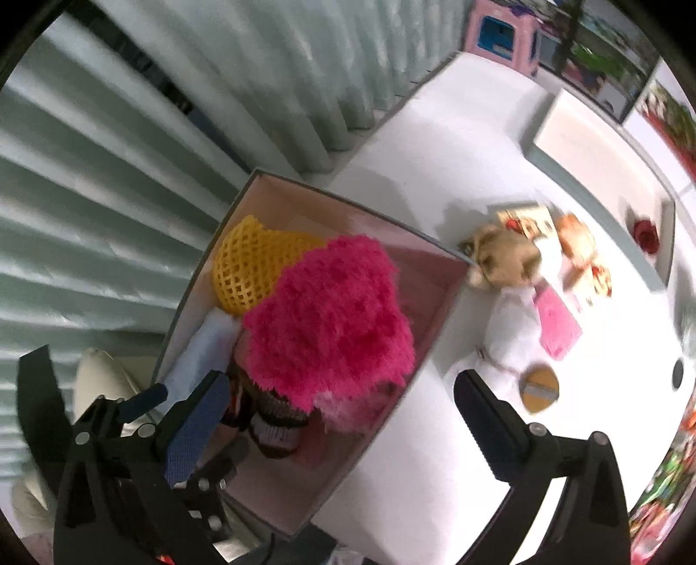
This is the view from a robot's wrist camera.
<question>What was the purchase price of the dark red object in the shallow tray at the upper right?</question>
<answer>The purchase price of the dark red object cannot be determined from the photo.</answer>
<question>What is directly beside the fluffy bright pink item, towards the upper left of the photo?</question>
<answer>A yellow item with a mesh-like texture is next to the fluffy bright pink item.</answer>
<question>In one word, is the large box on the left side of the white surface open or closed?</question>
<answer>Open</answer>
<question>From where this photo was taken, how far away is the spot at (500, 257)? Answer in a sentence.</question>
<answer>From the viewpoint of this photo, the spot at (500, 257) is 8.4 in away.</answer>
